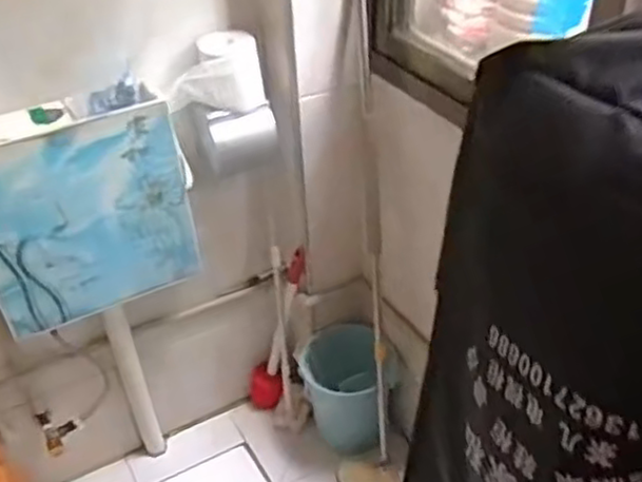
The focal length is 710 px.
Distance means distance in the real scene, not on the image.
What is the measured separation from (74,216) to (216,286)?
1.591 ft

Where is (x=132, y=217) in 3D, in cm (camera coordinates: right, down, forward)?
(-34.3, -3.6, 132.7)

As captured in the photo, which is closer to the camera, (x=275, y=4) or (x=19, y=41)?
(x=19, y=41)

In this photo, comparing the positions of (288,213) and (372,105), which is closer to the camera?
(372,105)

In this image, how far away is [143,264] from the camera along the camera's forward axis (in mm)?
1384

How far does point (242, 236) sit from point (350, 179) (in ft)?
1.12

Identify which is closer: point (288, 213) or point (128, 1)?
point (128, 1)

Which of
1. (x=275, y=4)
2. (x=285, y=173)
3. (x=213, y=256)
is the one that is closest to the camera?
(x=275, y=4)

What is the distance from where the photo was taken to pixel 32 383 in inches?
56.62

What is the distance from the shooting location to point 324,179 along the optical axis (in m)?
1.46

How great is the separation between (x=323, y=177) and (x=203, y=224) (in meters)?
0.33

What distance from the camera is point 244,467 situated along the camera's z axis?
1677 millimetres

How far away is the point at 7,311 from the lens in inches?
50.88

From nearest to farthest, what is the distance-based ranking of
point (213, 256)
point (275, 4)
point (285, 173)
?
point (275, 4) < point (285, 173) < point (213, 256)

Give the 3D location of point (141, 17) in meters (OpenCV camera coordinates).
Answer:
(-0.289, -0.353, 1.224)

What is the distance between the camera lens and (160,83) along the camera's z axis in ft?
4.24

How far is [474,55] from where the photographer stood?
4.082 feet

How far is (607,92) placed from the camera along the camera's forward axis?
13.95 inches

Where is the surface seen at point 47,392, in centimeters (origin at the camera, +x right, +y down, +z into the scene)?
(-56.8, 31.9, 147.0)

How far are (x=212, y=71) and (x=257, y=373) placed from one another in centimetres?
82.9

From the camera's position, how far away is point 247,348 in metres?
1.80

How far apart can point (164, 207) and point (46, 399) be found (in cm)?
49.5

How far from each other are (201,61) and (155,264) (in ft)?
1.24
